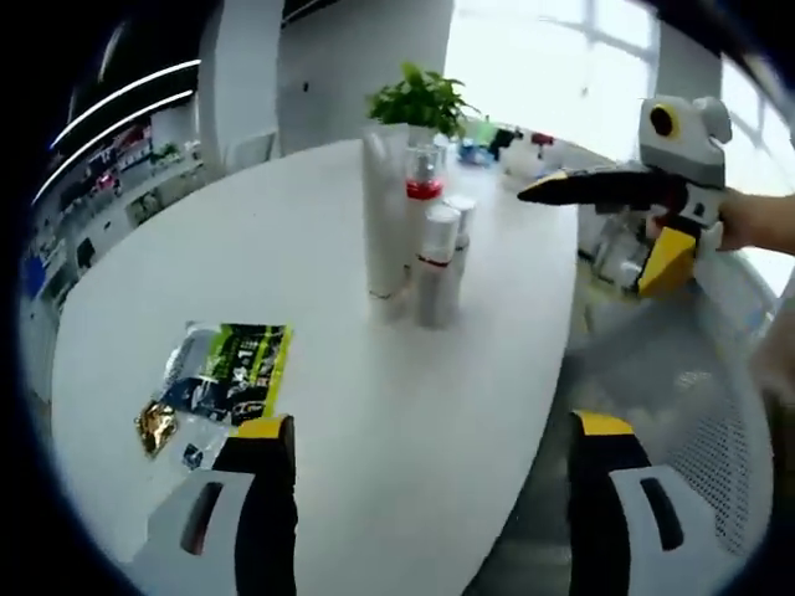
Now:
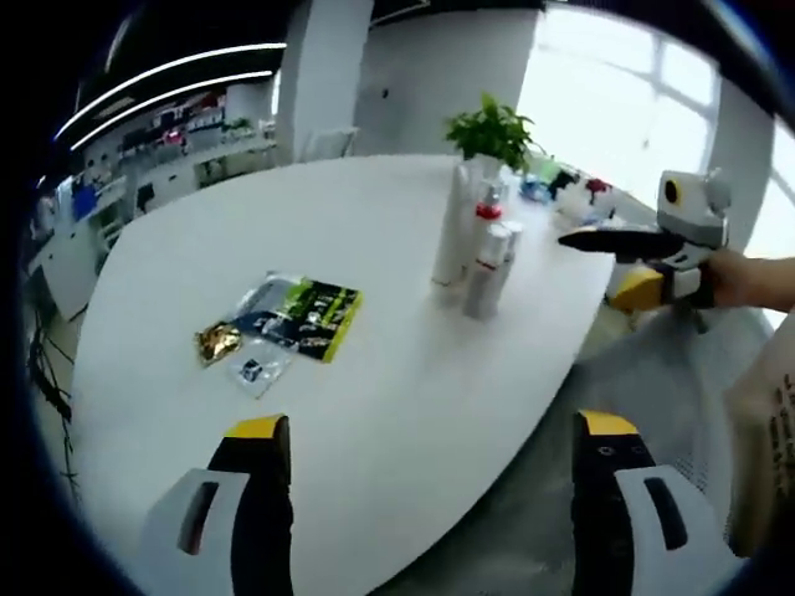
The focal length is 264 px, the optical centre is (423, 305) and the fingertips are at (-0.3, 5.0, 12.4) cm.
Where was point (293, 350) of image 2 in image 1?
[227, 423]
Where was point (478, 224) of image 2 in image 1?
[413, 208]
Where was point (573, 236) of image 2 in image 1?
[536, 189]
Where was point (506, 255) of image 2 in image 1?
[457, 241]
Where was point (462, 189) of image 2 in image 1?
[381, 165]
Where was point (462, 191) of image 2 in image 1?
[382, 169]
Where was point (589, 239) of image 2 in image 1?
[557, 189]
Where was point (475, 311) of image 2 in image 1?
[430, 318]
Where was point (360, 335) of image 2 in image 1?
[295, 382]
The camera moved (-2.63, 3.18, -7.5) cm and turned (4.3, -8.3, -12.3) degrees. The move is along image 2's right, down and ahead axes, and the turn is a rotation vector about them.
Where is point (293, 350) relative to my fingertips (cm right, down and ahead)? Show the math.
Same point in image 1: (227, 423)
Lens distortion: too large to triangulate
Estimated depth ≈ 26.0 cm
Right of the camera ≈ -14.2 cm
Down from the camera ≈ 4.9 cm
Offset = (right, down, depth) − fingertips = (-14.2, 4.9, 26.0) − (-0.3, 5.0, 12.4) = (-13.9, -0.1, 13.6) cm
If I closed now, would that point be between the fingertips? no
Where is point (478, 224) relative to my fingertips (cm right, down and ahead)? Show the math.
Same point in image 1: (413, 208)
Lens distortion: small
Corrected for the turn = (413, 208) rotated by (-4.3, 8.3, 12.3) degrees = (469, 233)
Disparity in x = 469 − 478 = -9 px, too small to triangulate
Estimated depth ≈ 31.3 cm
Right of the camera ≈ 6.9 cm
Down from the camera ≈ -10.2 cm
Offset = (right, down, depth) − fingertips = (6.9, -10.2, 31.3) − (-0.3, 5.0, 12.4) = (7.2, -15.2, 18.9) cm
If I closed now, would that point be between the fingertips? no
